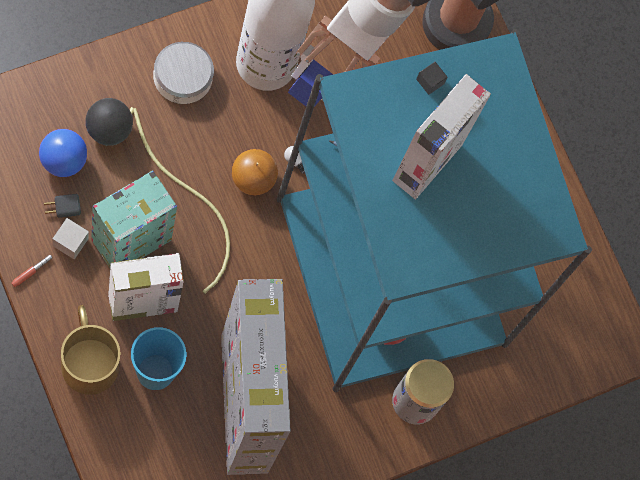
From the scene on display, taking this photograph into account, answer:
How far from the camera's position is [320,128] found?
291.1 centimetres

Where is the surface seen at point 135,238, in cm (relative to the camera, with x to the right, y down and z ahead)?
(-24.6, -0.2, 270.2)

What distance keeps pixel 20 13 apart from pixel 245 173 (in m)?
0.97

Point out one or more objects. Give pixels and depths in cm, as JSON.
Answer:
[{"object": "box", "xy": [145, 287], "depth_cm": 265.0}, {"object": "can", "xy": [423, 391], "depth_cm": 269.1}]

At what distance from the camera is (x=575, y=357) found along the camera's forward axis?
2.86m

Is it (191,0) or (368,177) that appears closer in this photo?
(368,177)

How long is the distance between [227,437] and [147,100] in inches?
19.98

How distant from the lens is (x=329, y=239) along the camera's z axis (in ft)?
8.54

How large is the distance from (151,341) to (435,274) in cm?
52.3

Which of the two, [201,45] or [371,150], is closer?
[371,150]

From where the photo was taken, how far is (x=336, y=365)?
2795mm

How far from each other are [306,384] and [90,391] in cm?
29.8

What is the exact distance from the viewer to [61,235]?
278.2 centimetres

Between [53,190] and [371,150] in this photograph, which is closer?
[371,150]

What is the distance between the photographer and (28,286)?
9.164 ft

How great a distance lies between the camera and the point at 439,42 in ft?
9.65

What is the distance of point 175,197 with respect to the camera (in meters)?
2.85

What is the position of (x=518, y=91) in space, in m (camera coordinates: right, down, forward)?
(0.240, -0.179, 2.442)
